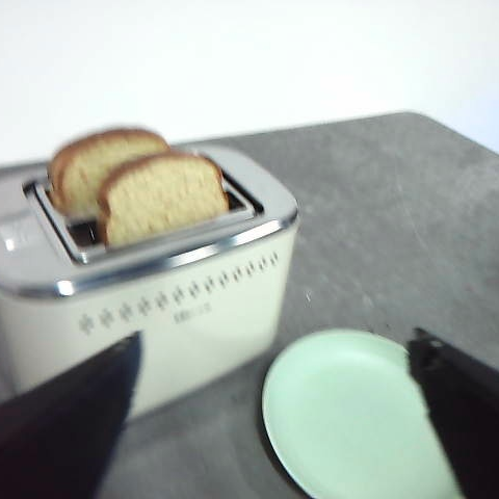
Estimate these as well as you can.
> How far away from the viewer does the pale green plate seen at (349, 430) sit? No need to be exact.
About 18 in
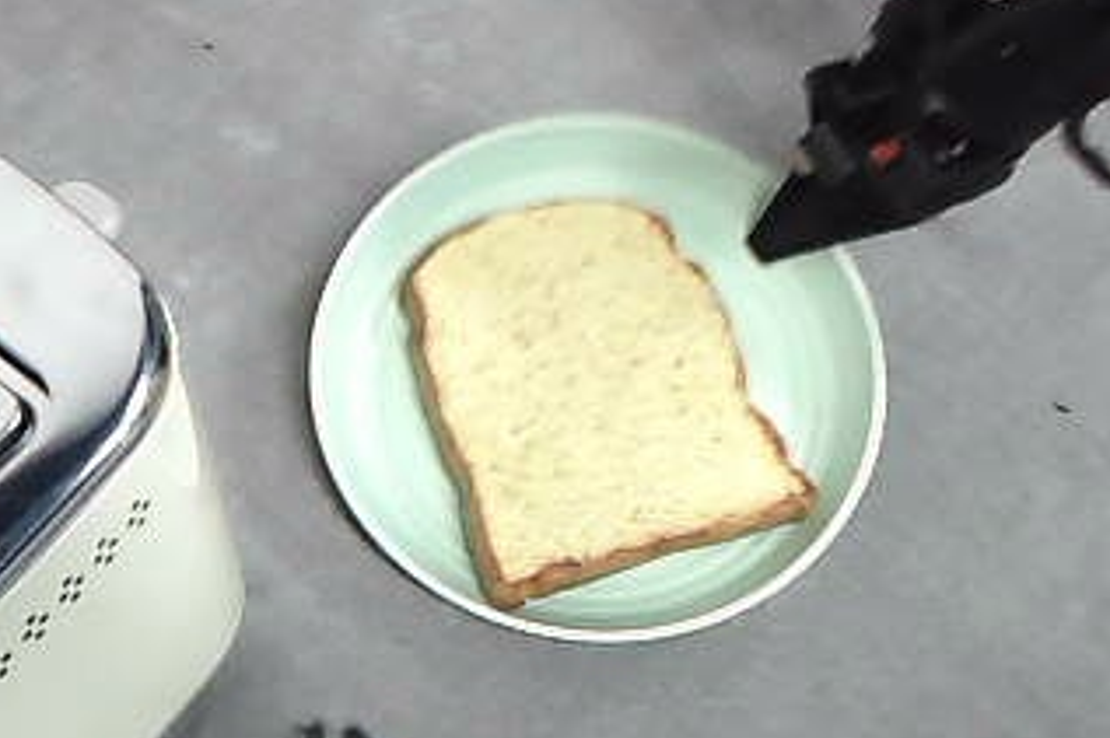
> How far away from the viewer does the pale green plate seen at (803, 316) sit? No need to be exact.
About 24 in
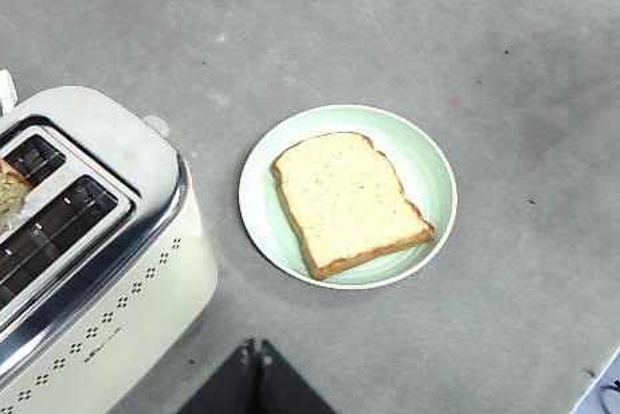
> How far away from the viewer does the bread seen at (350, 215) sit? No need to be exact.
About 22 in
